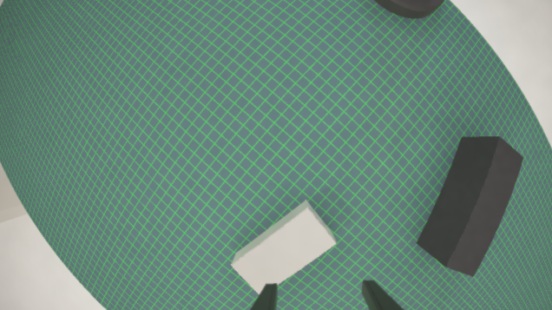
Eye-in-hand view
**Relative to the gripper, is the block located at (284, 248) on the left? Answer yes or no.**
Yes.

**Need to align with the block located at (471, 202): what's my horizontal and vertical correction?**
Right 5.2 inches; up 0.7 inches.

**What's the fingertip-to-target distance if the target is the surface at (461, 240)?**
~5.5 inches.

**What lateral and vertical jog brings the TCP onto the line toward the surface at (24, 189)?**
Left 15.4 inches; up 0.8 inches.

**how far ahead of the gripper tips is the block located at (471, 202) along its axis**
~2.9 inches.

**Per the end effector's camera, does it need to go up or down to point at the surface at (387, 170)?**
Up.

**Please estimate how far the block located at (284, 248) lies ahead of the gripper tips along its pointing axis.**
~3.7 inches.

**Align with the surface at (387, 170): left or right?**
Right.

